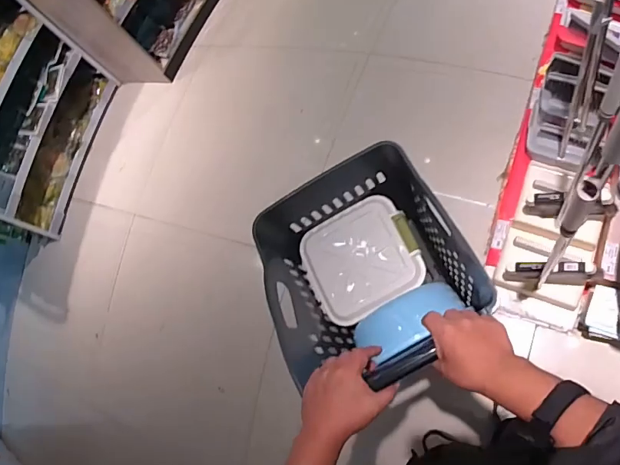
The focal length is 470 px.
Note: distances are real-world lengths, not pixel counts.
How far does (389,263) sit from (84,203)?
1.43 metres

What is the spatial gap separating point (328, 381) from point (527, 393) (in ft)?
0.74

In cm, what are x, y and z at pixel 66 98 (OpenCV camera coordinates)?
(-109.0, -57.4, 177.5)

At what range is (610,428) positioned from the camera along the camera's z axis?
0.974 ft

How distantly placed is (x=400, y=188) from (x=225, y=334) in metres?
0.78

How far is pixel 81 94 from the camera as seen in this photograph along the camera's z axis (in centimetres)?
181.2

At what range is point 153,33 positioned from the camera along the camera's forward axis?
5.710 feet

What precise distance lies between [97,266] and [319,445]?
5.186 feet

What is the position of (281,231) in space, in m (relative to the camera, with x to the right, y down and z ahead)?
(-0.066, -0.003, 1.096)

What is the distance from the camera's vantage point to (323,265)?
113.2 cm

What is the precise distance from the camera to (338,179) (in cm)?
105.2

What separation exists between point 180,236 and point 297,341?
955 mm

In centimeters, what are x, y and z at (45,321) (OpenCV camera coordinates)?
(-123.5, 33.3, 186.3)

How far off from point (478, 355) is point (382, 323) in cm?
57.8

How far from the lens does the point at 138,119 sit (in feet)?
6.08

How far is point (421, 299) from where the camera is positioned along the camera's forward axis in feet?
3.42

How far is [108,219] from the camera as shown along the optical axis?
182.1 centimetres

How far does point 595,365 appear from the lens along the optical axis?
42.81 inches
